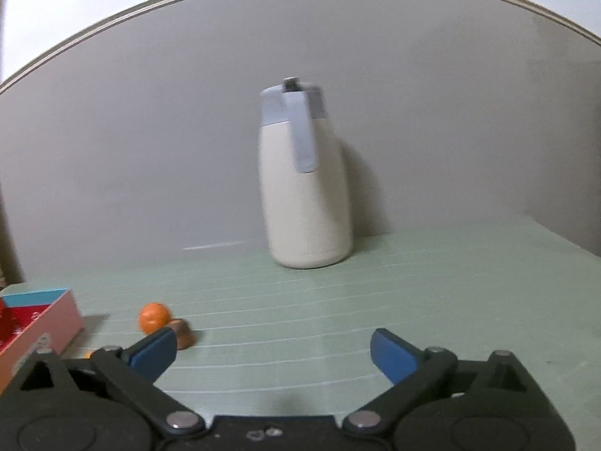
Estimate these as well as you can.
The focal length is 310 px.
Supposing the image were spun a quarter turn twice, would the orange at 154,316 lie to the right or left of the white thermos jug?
right
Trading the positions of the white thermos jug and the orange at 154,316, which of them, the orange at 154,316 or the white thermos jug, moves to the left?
the white thermos jug
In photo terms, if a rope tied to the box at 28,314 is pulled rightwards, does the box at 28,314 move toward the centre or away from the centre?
toward the centre
